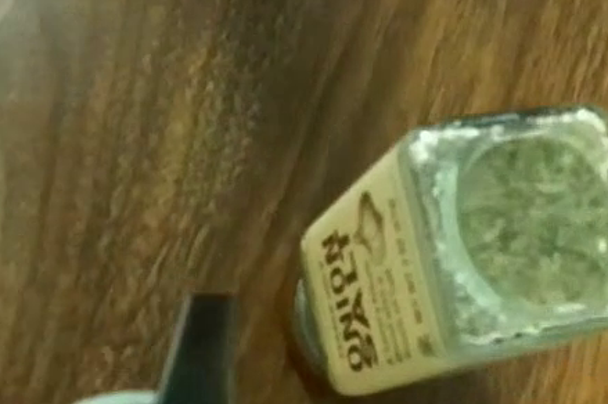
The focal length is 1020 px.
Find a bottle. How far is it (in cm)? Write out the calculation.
Pixel: (475, 256)
Endpoints: (430, 127), (491, 360)
Apparent size = sqrt((491 - 430)**2 + (360 - 127)**2) = 241 px
Actual size ~ 4.1 cm
Distance from the camera = focal length * actual size / apparent size = 1020 * 4.1 / 241 = 17.4 cm
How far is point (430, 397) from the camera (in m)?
0.27
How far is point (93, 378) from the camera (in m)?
0.25
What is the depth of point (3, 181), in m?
0.26
